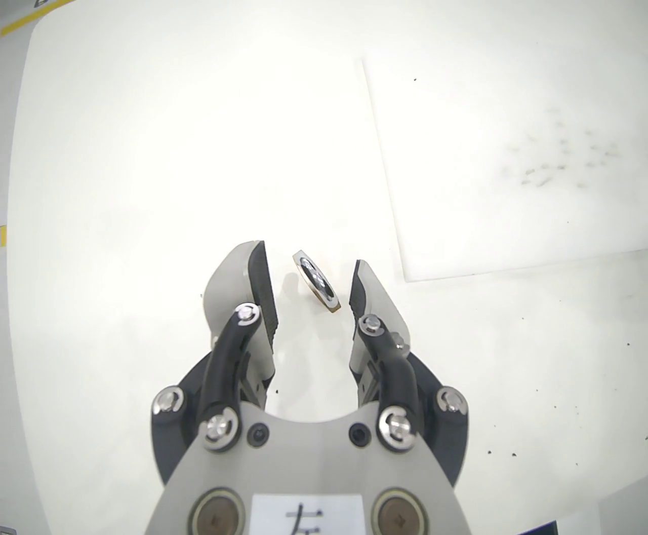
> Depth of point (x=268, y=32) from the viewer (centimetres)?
Approximately 20.1 cm.
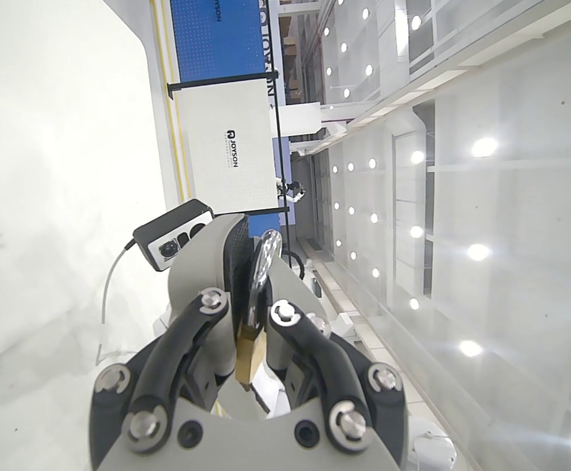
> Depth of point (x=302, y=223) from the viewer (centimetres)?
Approximately 739.5 cm.
